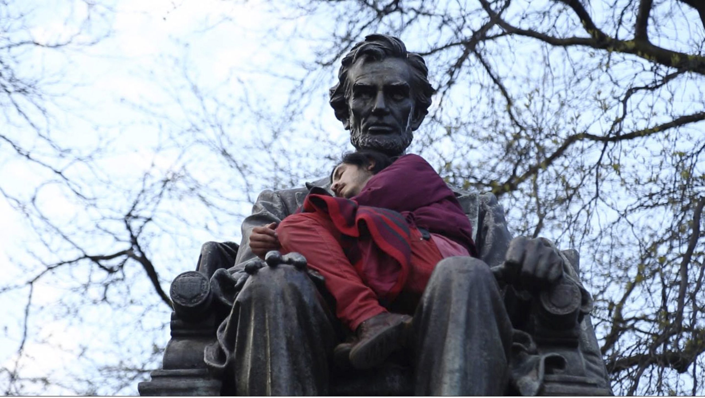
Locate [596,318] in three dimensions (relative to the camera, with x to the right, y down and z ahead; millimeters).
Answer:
(1477, 721, 8594)

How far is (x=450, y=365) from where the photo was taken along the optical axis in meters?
4.21

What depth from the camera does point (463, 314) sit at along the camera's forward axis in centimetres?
428

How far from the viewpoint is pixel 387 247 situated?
4602 mm

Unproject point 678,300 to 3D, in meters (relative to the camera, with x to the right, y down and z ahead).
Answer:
(1.96, 0.61, 8.55)

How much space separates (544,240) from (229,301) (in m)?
1.10

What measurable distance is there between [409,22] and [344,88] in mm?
4905

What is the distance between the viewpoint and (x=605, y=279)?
29.1 feet

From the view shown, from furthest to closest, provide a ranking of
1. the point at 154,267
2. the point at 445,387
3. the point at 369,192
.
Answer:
1. the point at 154,267
2. the point at 369,192
3. the point at 445,387

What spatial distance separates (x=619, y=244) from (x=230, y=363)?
491cm

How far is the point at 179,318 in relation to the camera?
4.89 meters

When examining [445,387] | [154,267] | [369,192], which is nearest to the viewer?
[445,387]

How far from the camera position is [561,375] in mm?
4586

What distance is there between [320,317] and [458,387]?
0.52 meters

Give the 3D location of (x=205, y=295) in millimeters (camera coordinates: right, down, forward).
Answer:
(-499, 326, 4812)

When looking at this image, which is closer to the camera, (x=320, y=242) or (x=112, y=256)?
(x=320, y=242)

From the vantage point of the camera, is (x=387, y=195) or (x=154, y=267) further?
(x=154, y=267)

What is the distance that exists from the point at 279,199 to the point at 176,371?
1.15 metres

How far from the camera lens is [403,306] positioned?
475 cm

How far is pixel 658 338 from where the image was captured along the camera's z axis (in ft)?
27.8

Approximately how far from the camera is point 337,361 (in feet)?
14.7

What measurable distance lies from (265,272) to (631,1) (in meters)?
6.53

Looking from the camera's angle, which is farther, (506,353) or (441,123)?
(441,123)
